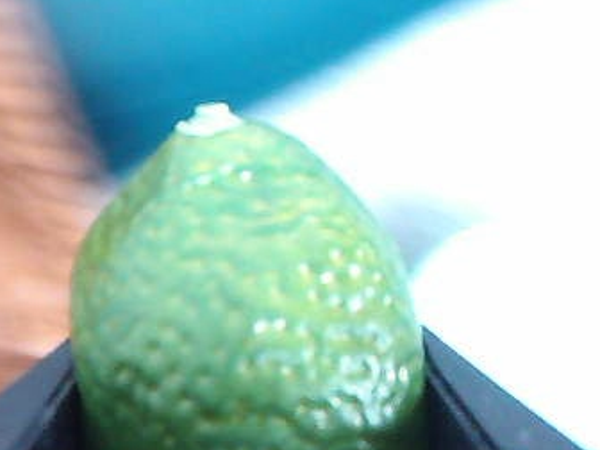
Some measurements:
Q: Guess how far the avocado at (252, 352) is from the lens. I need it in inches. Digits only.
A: 3.5
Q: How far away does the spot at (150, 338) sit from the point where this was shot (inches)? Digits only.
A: 3.7
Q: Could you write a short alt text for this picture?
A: Close-up of a shiny, bumpy-skinned fruit held between dark gripper jaws against a blurry background.
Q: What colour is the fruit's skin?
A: The skin is green with small yellowish flecks.
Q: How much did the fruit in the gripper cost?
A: Can't tell from the photo.
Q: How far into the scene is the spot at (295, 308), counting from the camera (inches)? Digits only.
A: 3.6
